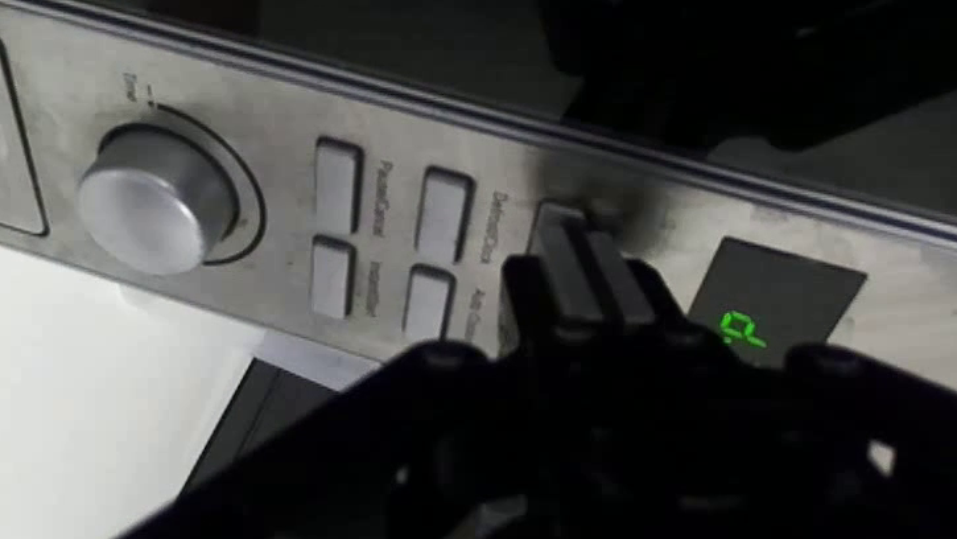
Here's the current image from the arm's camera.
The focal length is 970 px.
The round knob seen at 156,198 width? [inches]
1.1 in
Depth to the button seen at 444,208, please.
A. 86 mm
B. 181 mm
B
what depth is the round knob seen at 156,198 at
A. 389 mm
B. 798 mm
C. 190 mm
C
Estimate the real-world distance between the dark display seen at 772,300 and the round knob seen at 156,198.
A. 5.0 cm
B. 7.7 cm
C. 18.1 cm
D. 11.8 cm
D
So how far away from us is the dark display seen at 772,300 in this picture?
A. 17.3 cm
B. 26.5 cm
A
